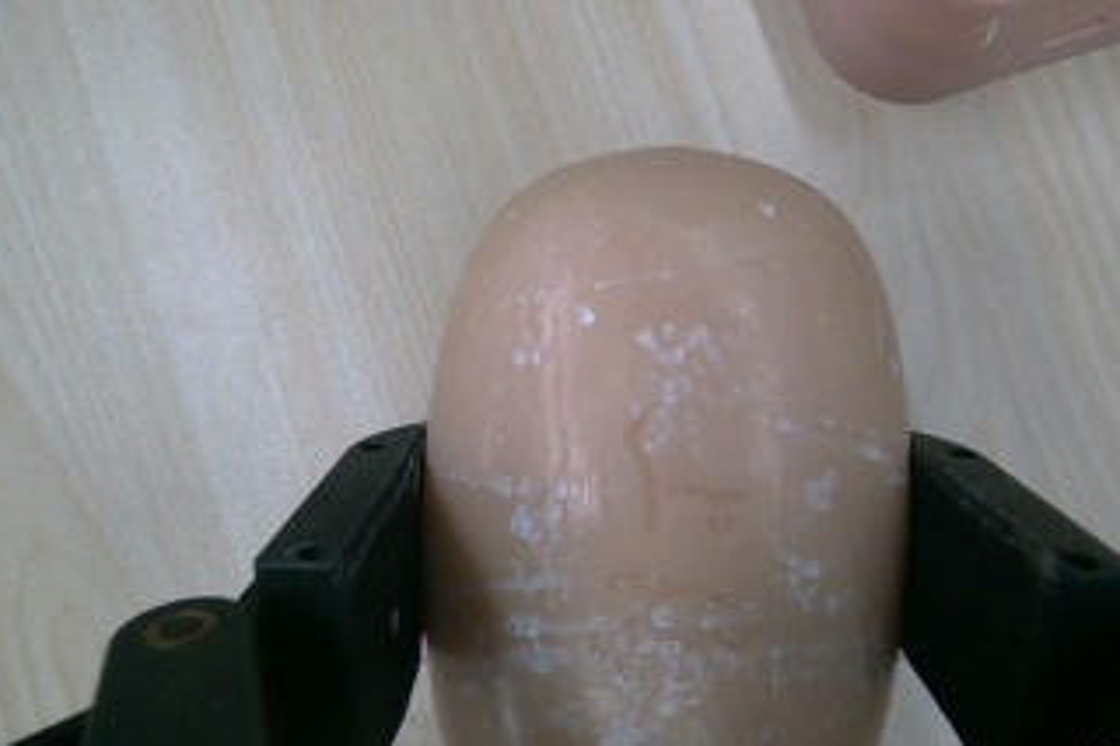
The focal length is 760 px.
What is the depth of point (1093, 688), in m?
0.064
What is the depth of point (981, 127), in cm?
15.7
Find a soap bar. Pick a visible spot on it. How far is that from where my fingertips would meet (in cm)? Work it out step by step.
Where the fingertips would meet: at (639, 478), depth ~ 11.2 cm
Soap bar: at (670, 439), depth ~ 6.8 cm
Ahead = object depth - fingertip depth = 6.8 - 11.2 = -4.4 cm
Right of the fingertips ~ -0.1 cm
Down from the fingertips ~ -0.7 cm
Distance = sqrt(ahead**2 + right**2 + down**2) = sqrt((-4.4)**2 + (-0.1)**2 + (-0.7)**2) = 4.5 cm
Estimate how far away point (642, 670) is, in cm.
6.8
